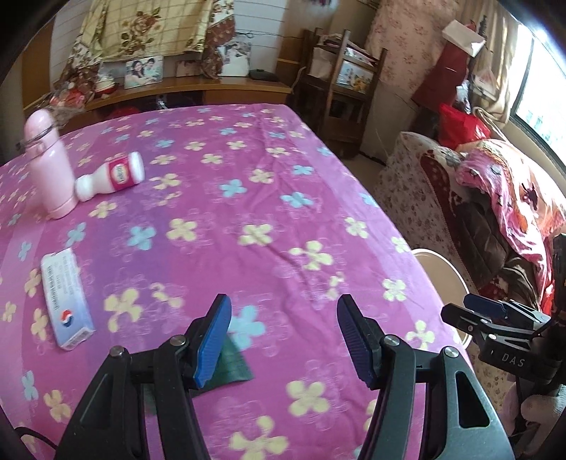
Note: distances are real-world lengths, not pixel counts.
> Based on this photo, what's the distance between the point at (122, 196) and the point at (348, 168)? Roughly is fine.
137 centimeters or so.
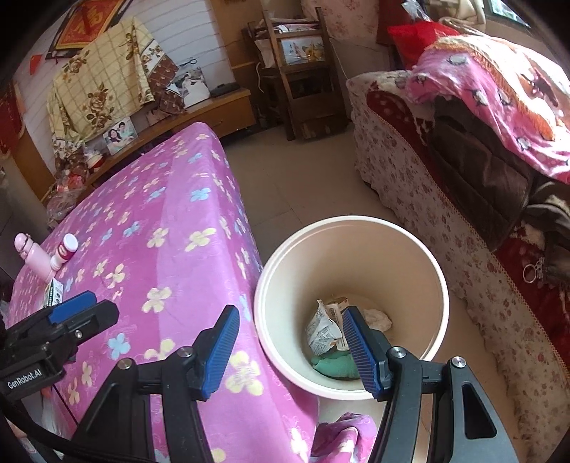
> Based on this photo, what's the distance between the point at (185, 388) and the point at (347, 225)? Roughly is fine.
31 centimeters or so.
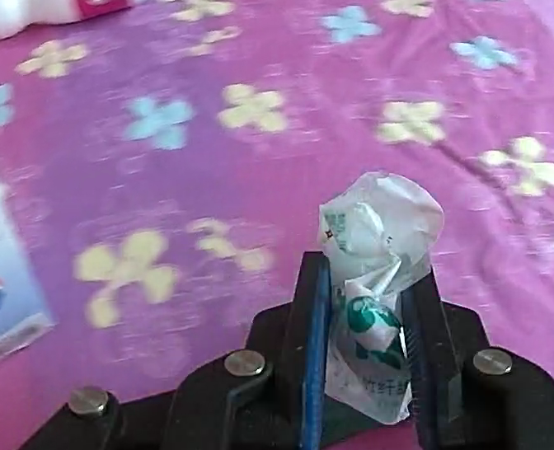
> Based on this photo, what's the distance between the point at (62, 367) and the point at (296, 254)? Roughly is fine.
11 centimeters or so.
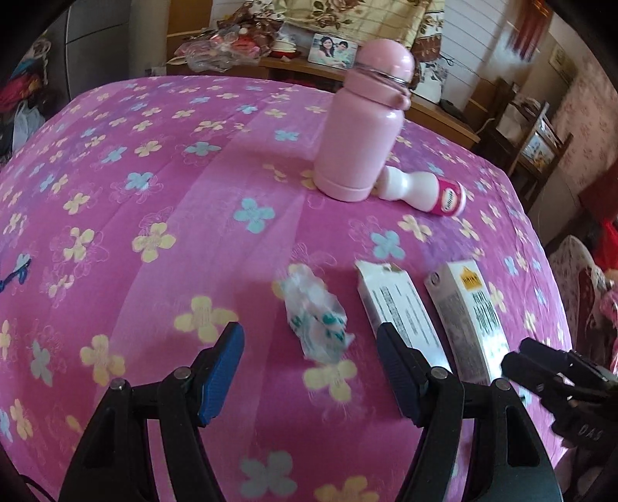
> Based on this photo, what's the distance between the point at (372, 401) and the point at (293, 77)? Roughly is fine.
137 centimeters or so.
